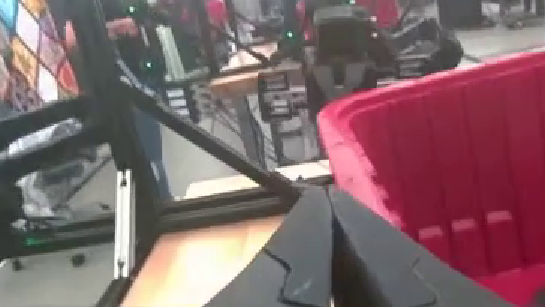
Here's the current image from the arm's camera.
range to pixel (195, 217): 28.6 inches
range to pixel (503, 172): 17.6 inches
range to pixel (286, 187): 27.5 inches
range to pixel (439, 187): 17.9 inches
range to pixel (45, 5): 142.6 inches
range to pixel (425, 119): 17.1 inches
